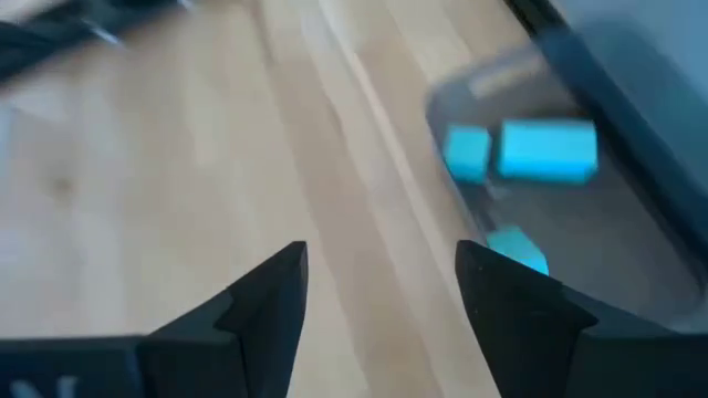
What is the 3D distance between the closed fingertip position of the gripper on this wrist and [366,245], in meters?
0.182

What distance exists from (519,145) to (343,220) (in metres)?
0.147

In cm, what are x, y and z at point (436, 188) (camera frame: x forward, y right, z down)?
(29.3, 6.9, -1.0)

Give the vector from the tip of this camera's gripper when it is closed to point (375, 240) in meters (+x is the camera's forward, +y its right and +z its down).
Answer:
(0.181, 0.008, 0.014)

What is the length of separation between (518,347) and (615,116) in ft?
0.880

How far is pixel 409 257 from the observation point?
0.919 feet

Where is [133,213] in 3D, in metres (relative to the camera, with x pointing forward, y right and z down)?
(0.351, -0.218, 0.013)

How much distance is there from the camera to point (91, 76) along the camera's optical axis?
429mm

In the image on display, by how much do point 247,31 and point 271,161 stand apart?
0.169 meters

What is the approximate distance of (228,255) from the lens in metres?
0.314

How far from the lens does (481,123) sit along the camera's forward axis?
0.300 metres

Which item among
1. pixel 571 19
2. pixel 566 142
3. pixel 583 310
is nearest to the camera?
pixel 583 310

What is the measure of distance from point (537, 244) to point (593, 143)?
8.0cm

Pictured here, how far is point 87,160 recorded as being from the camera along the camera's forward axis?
1.272 ft

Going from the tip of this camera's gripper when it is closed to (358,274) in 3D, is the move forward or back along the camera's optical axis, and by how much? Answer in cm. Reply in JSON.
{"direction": "forward", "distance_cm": 17.5}

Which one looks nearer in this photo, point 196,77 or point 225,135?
point 225,135

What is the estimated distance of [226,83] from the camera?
14.86 inches

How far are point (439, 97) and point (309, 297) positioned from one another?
0.206 meters

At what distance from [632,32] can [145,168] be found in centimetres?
45.2

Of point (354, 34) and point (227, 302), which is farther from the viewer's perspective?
point (354, 34)

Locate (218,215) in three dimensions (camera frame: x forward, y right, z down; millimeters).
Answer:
(329, -124, 14)

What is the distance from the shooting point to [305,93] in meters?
0.350

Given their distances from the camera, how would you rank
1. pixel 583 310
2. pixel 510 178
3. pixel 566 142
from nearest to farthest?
pixel 583 310 < pixel 566 142 < pixel 510 178

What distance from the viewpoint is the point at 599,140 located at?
0.273m

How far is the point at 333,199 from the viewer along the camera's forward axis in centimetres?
30.9

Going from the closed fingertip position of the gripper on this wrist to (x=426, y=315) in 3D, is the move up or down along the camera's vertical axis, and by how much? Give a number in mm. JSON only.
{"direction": "down", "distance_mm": 67}

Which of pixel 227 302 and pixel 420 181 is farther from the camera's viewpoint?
pixel 420 181
